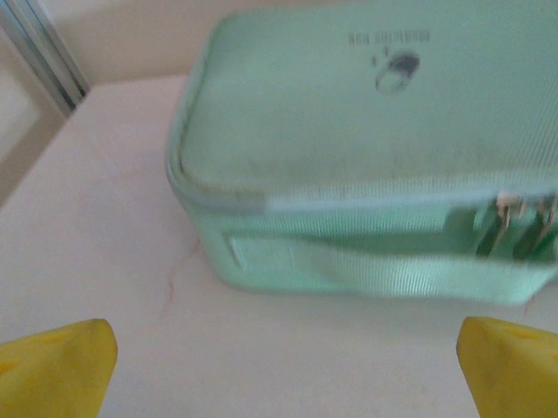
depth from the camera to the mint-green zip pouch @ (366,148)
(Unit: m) roughly 0.153 m
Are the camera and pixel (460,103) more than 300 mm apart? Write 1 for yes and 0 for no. 0
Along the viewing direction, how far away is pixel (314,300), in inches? roughly 8.0 in
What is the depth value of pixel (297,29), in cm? roughly 24.2 cm
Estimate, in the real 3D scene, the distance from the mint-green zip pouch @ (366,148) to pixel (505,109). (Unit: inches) roughly 2.7 in
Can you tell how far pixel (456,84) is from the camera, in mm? roughly 175 mm
